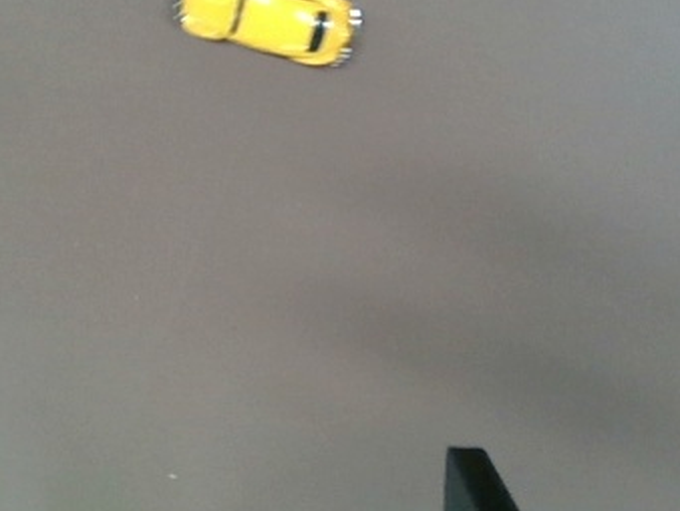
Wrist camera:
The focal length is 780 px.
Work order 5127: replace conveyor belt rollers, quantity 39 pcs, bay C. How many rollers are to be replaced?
39 pcs
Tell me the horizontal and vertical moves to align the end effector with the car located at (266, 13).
Right 0.9 cm, up 12.3 cm
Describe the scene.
A small toy vehicle sits on a plain grayish-brown surface, partly cut off by the edge of the photo. A dark gripper finger reaches in from the opposite edge. The rest of the surface is mostly bare, with soft shadows and a few tiny specks.
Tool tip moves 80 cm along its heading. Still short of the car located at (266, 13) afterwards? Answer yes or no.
No
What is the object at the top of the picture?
It is a yellow toy car.
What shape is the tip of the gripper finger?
Flat and blunt
